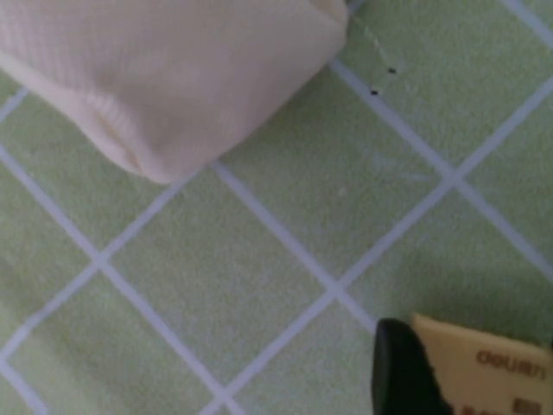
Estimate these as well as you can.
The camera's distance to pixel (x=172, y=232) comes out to 5.8 inches.
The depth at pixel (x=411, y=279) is 5.6 inches.
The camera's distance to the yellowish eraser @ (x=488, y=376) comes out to 5.0 inches.
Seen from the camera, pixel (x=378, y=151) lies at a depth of 5.6 inches.
